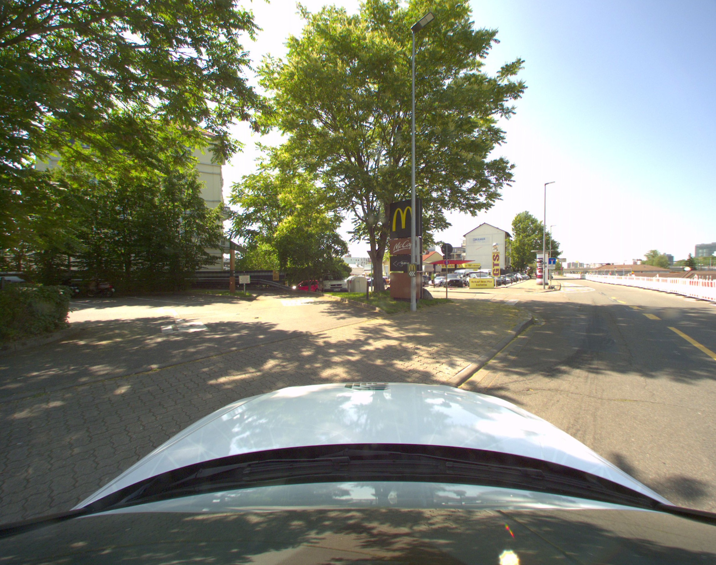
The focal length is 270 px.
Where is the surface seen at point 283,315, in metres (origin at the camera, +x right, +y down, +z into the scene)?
(-2.70, 1.14, 9.03)

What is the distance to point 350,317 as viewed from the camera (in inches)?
324

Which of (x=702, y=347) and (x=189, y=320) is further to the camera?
(x=189, y=320)

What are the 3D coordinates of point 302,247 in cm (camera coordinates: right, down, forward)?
(-434, -241, 1928)

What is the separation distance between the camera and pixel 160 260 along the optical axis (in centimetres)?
1688

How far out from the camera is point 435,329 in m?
6.81

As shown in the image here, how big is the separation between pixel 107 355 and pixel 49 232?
5263mm

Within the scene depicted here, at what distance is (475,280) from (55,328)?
28723 millimetres

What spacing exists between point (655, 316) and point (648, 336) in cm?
392

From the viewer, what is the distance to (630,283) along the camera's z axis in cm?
2919

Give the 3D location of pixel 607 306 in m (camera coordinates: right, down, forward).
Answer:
(10.97, 1.13, 12.03)

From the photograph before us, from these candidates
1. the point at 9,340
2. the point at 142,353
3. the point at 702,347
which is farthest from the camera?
the point at 702,347

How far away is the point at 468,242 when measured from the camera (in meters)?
75.4

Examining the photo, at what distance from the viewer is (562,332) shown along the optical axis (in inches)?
283

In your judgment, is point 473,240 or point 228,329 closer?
point 228,329

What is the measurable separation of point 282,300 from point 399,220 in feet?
24.3

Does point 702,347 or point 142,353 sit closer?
point 142,353

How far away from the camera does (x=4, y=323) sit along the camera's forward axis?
4.82 metres

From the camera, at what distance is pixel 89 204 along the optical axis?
5759mm

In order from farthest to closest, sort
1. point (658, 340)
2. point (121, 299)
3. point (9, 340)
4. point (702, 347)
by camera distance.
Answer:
point (121, 299), point (658, 340), point (702, 347), point (9, 340)

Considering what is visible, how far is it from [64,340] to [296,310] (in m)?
5.83

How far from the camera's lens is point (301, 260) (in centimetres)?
1903

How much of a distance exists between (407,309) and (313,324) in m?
4.06
